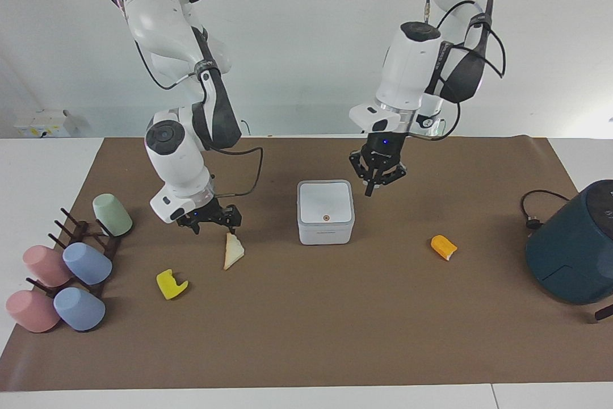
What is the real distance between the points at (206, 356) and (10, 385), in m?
0.424
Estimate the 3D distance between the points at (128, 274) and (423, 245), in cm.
81.1
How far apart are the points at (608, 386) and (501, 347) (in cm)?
23.8
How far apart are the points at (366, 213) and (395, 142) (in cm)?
40.8
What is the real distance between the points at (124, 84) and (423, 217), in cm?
159.6
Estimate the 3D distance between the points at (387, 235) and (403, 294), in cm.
18.0
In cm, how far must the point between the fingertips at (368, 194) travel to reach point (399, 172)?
9.8
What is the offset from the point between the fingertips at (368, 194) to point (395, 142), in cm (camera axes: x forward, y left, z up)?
-12.3, -3.6, 9.7
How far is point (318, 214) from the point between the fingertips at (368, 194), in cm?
16.4
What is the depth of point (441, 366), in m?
0.809
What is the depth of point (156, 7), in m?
0.675
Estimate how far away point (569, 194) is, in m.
1.113
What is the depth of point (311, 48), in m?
1.632
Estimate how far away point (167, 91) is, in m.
1.799
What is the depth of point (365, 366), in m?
0.809
